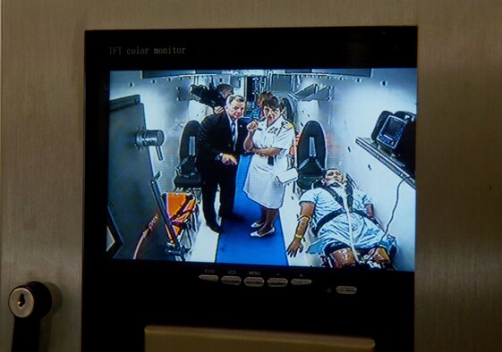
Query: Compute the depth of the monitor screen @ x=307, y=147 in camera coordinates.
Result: 50 cm
